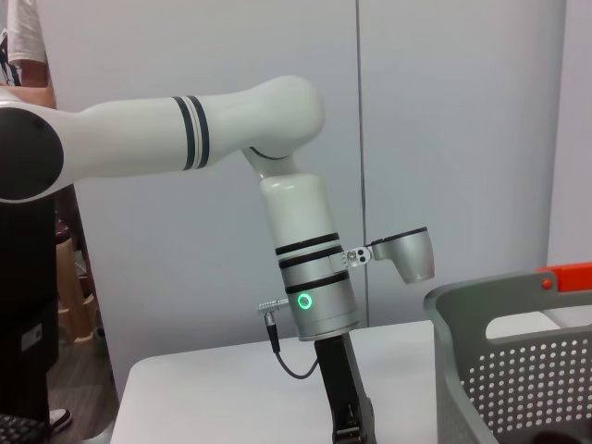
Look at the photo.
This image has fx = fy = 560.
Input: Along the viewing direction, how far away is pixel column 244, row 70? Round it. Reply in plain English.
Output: Depth: 71 centimetres.
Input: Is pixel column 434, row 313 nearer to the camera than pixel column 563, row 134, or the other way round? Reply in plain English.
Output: The closer one is pixel column 434, row 313.
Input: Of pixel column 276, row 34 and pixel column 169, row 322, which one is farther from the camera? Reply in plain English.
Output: Pixel column 169, row 322 is further.
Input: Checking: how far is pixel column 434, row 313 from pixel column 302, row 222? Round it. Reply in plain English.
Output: 13 centimetres
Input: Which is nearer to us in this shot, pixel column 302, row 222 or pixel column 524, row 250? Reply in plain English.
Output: Pixel column 302, row 222, it seems.
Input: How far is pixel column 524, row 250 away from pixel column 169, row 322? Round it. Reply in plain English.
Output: They're about 53 centimetres apart.
